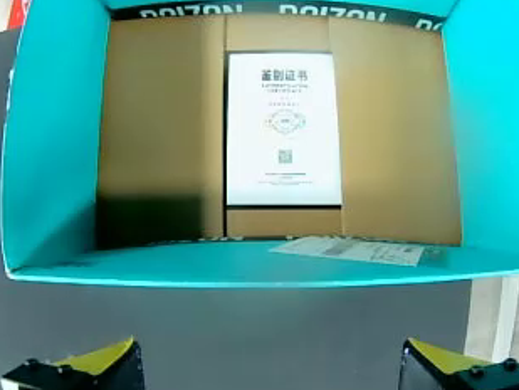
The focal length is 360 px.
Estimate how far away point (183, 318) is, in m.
0.349
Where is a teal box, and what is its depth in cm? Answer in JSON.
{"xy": [52, 74], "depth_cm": 24.0}
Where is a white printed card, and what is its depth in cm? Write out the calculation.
Pixel: (283, 126)
Opposite edges: (225, 131), (336, 131)
Size in pixels = 336 - 225 = 111 px
Real size ≈ 11.2 cm
Depth = focal length * real size / size in pixels = 360 * 11.2 / 111 = 36.3 cm
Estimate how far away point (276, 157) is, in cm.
34.8
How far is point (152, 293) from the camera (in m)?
0.349
